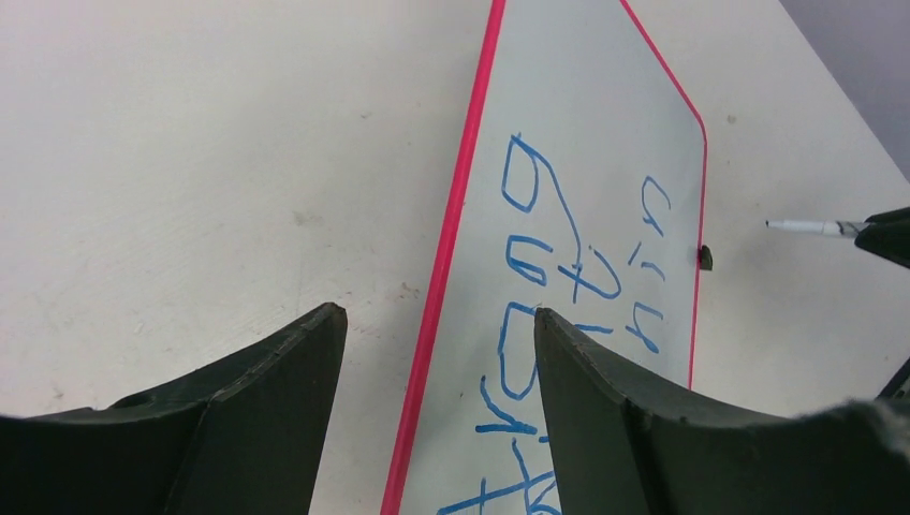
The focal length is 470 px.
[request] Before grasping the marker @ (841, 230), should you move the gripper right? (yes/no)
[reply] yes
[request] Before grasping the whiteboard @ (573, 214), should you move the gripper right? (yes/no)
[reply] yes
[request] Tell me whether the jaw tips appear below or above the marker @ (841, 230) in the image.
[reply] below
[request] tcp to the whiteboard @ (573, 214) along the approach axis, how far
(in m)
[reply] ~0.109 meters
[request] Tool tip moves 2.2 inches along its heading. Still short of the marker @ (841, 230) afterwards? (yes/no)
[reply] yes
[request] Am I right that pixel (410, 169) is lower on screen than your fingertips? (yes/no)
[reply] no
